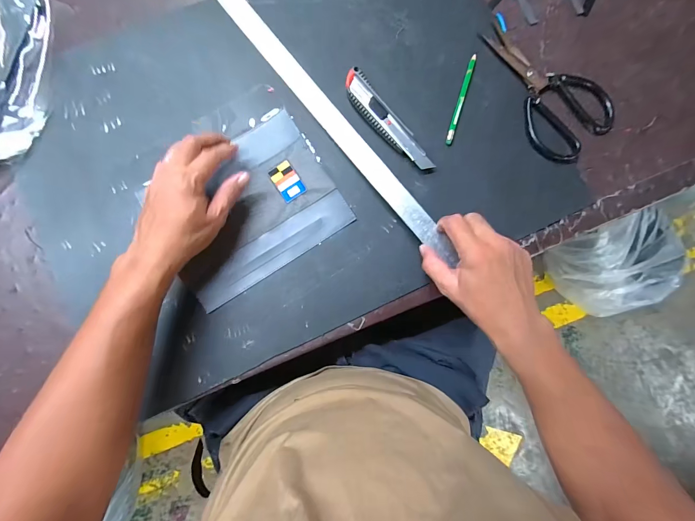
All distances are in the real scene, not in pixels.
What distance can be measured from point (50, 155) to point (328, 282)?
0.39 meters

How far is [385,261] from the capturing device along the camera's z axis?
402 mm

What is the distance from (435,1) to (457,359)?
0.52 m

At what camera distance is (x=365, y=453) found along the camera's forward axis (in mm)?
273

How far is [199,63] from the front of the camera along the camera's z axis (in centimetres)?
42.7

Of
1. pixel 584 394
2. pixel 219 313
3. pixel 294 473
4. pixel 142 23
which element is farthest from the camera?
pixel 142 23

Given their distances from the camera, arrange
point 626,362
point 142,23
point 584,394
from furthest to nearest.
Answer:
point 626,362 → point 142,23 → point 584,394

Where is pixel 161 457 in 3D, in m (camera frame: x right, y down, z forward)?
(-0.648, 0.686, 1.095)

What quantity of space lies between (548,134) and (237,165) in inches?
16.61

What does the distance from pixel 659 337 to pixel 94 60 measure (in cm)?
186.4

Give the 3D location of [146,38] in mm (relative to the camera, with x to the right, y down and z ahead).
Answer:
(-272, -301, 425)

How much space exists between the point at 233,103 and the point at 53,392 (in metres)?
0.37

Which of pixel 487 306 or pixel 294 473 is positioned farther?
pixel 487 306

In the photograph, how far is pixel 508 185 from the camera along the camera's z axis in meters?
0.43

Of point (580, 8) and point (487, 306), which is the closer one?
point (487, 306)

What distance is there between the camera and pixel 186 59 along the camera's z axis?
0.43 metres

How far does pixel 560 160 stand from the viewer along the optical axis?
0.43m

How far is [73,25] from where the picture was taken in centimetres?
41.4

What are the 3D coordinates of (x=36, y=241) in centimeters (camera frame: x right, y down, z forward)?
(-38.0, -2.3, 38.4)

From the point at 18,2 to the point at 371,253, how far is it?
536 mm

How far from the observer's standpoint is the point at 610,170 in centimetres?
44.1

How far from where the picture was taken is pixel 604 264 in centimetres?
102.6

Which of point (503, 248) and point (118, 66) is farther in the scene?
point (118, 66)
